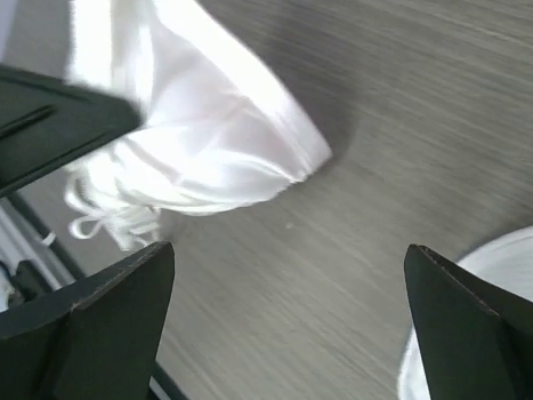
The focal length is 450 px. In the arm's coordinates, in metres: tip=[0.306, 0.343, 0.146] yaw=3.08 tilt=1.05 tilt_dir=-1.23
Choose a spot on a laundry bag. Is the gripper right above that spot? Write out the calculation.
Laundry bag: pixel (223, 140)
Spot straight below the gripper: (417, 244)
Error right in the picture ≈ -0.058 m
Error up in the picture ≈ 0.050 m
Picture right, in the arm's axes = (cos(yaw), sin(yaw)) = (cos(3.08), sin(3.08)) = (-0.998, 0.062)
Picture up, in the arm's axes = (-sin(yaw), cos(yaw)) = (-0.062, -0.998)
Move = error right * picture right + error up * picture up = -0.058 * (-0.998, 0.062) + 0.050 * (-0.062, -0.998) = (0.055, -0.053) m
New position = tip + move = (0.306, 0.343) + (0.055, -0.053) = (0.361, 0.290) m
Length of the move = sqrt(0.055^2 + (-0.053)^2) = 0.076 m
Lined up (within 0.02 m)? 0.076 >= 0.02, so no
